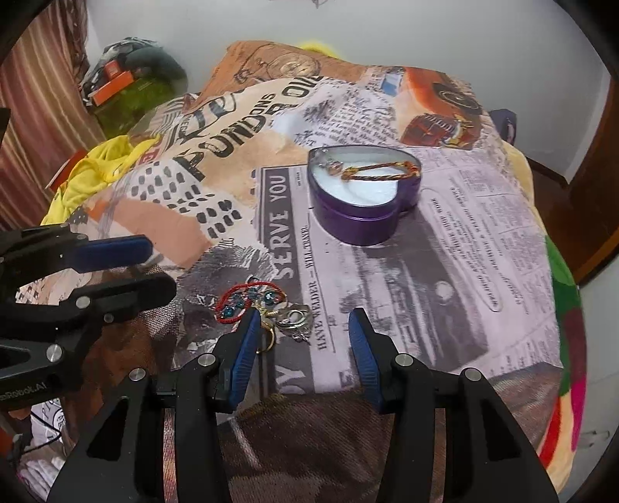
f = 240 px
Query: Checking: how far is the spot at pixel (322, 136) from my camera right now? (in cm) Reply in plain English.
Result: The spot at pixel (322, 136) sits 25.9 cm from the camera.
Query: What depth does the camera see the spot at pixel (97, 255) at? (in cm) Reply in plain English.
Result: The spot at pixel (97, 255) appears at a camera distance of 9.6 cm.
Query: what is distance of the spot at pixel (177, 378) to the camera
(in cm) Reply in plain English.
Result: The range from the camera to the spot at pixel (177, 378) is 6.6 cm.
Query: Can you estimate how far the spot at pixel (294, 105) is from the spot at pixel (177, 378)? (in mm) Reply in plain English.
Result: The segment joining the spot at pixel (177, 378) and the spot at pixel (294, 105) has a length of 335 mm.
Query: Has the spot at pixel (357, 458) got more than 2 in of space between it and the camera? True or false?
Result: true
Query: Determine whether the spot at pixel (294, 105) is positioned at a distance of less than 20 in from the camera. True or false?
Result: true
